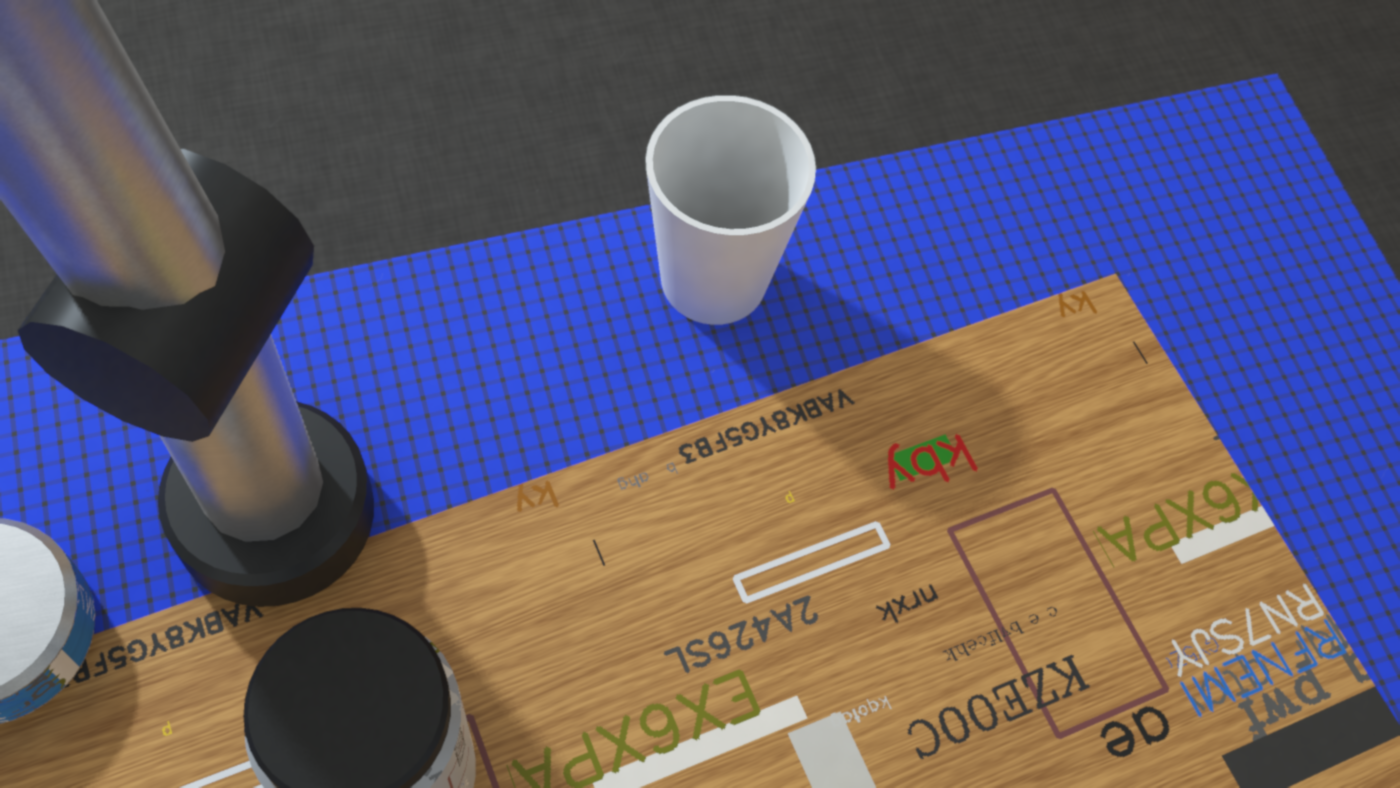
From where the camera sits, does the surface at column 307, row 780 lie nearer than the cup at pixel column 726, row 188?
Yes.
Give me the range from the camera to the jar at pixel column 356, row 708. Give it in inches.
The jar at pixel column 356, row 708 sits about 21.3 inches away.
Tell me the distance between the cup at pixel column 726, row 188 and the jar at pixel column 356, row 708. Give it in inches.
Approximately 13.0 inches.
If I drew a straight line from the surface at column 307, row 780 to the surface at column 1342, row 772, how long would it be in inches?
approx 17.9 inches
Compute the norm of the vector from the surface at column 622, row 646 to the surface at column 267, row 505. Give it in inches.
Just about 6.7 inches.
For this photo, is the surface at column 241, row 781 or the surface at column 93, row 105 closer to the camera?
Looks like the surface at column 93, row 105.
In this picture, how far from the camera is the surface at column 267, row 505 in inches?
Close to 24.6 inches.
